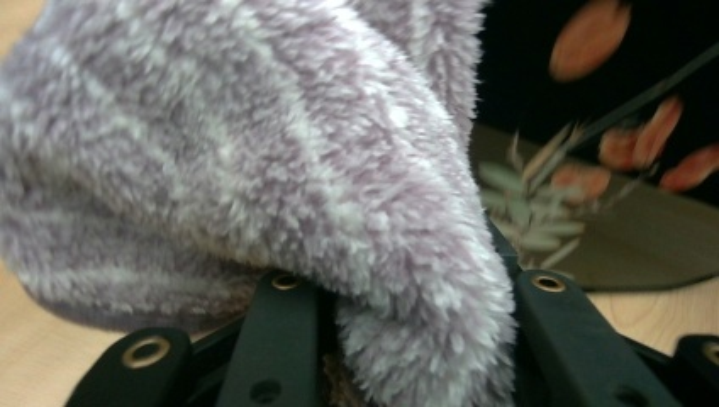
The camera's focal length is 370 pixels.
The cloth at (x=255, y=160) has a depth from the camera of 6.6 cm.
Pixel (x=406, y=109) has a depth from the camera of 6.5 cm.
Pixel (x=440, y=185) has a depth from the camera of 6.3 cm.
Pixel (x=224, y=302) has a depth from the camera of 9.3 cm.
